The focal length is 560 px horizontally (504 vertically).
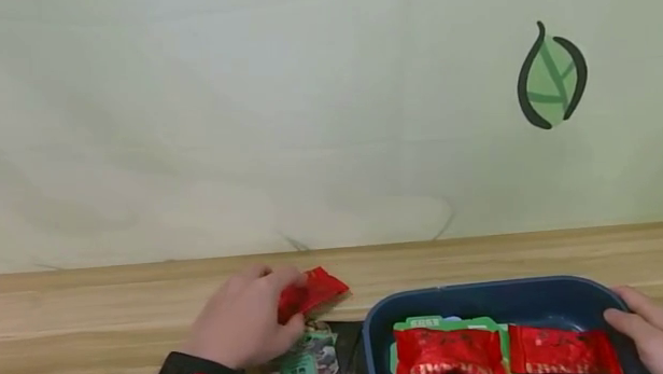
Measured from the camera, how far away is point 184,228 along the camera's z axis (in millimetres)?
631

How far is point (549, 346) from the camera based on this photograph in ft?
1.727

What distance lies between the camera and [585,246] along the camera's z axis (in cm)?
65.2

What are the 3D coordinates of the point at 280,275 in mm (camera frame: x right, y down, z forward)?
(-51, 99, 547)

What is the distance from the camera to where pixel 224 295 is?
0.510 m

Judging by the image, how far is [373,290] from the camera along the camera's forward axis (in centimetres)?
60.9

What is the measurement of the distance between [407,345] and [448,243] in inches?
8.53

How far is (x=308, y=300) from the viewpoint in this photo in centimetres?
59.7

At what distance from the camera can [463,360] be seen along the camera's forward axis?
0.475 metres

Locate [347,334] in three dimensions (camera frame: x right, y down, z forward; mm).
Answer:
(16, 171, 565)

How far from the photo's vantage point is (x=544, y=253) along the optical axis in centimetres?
64.6

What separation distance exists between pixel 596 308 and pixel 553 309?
0.038 m

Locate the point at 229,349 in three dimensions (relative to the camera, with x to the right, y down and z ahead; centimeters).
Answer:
(-8.8, 15.6, 46.6)

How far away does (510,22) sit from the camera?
1.520ft

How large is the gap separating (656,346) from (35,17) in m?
0.558

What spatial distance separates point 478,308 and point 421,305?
0.058m

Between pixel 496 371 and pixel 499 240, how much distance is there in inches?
9.37

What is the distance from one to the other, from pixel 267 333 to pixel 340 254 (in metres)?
0.202
